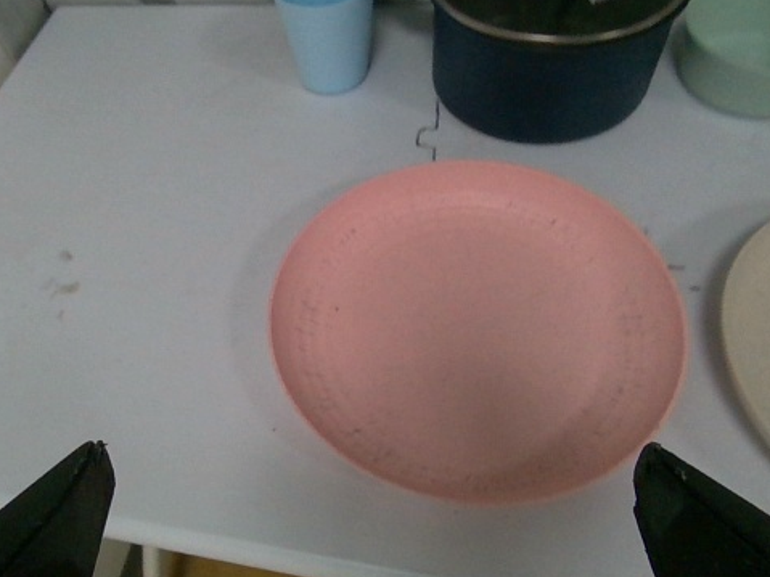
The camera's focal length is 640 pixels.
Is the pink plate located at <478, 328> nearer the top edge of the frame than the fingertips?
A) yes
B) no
A)
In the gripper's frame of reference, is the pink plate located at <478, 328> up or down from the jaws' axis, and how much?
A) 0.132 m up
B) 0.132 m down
B)
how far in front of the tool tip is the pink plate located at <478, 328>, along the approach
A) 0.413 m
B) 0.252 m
B)
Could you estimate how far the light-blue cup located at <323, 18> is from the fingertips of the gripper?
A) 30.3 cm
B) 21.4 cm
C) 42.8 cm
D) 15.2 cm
C)
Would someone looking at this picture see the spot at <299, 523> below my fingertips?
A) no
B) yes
B)
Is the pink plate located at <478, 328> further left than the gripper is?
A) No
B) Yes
A)
